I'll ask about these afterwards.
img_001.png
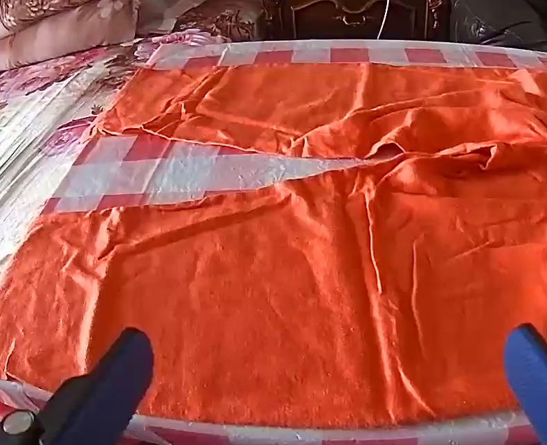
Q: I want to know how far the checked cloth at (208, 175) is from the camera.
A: That's 41.7 cm.
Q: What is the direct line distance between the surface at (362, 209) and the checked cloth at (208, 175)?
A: Approximately 16.0 cm.
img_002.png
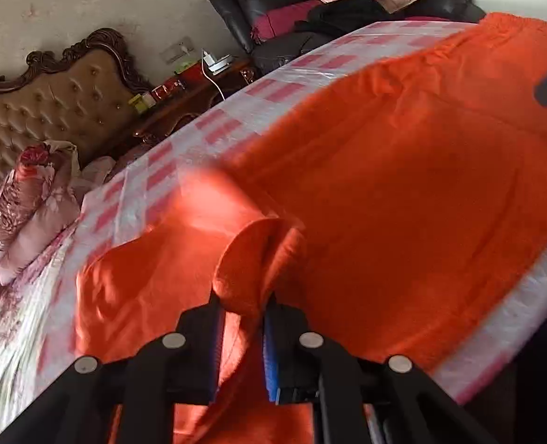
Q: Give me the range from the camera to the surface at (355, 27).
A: Roughly 69.9 cm from the viewpoint.
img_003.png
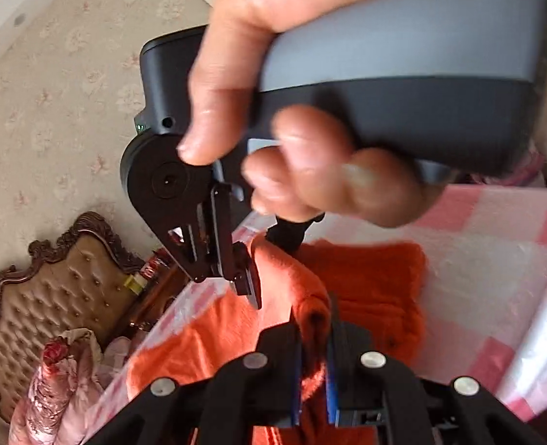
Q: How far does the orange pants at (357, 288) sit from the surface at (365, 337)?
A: Around 7.0 cm, point to point.
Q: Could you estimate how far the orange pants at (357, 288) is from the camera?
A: About 16.0 cm.
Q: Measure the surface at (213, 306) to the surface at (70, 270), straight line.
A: Roughly 158.1 cm in a straight line.
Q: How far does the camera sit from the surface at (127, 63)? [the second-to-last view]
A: 117.8 cm or so.
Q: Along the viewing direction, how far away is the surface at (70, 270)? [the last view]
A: That's 140.6 cm.
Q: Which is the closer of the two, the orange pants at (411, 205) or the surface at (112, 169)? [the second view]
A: Closer: the orange pants at (411, 205)
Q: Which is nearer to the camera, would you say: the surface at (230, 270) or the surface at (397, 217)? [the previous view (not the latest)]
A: Looks like the surface at (230, 270).
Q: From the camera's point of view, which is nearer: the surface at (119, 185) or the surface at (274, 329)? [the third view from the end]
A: Should be the surface at (274, 329).
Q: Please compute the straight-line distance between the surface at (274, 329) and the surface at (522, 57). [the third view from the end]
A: roughly 58.8 cm
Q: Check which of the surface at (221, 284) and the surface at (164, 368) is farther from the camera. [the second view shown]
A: The surface at (221, 284).
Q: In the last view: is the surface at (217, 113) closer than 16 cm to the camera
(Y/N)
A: Y
